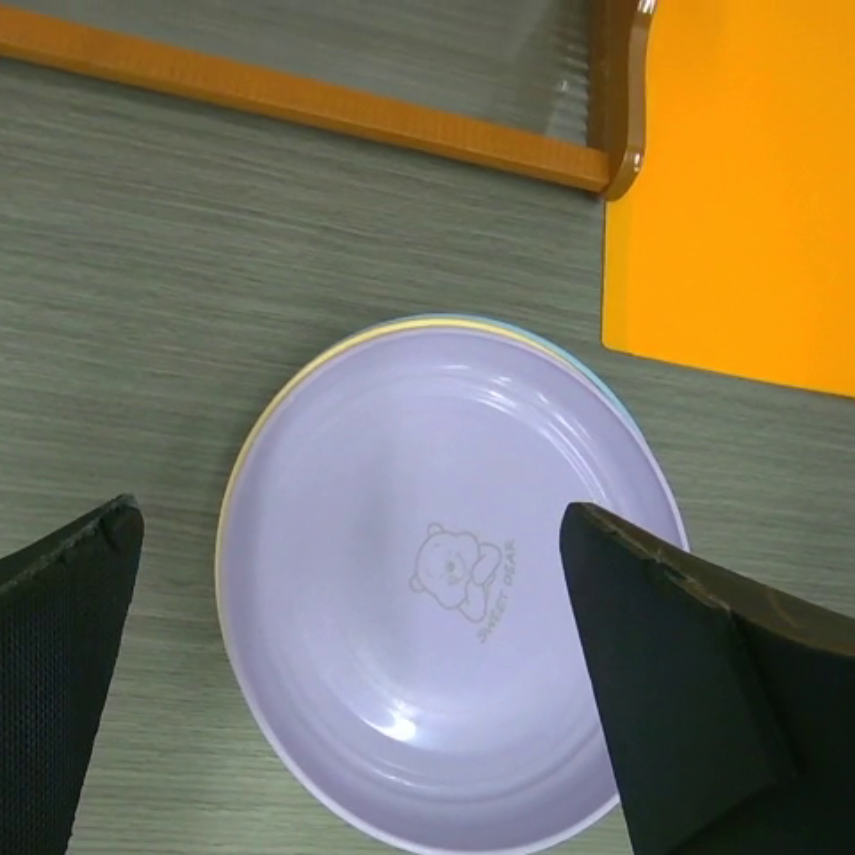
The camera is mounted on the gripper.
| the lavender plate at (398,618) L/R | right |
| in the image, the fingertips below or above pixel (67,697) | above |
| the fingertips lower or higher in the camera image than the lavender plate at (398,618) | higher |
